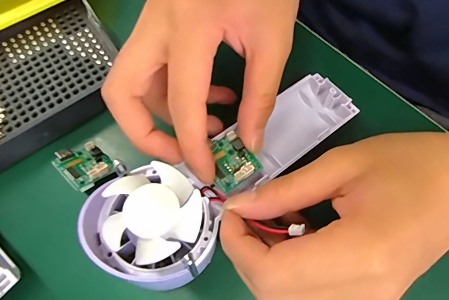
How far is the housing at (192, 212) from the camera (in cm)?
20.0
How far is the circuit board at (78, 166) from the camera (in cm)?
21.6
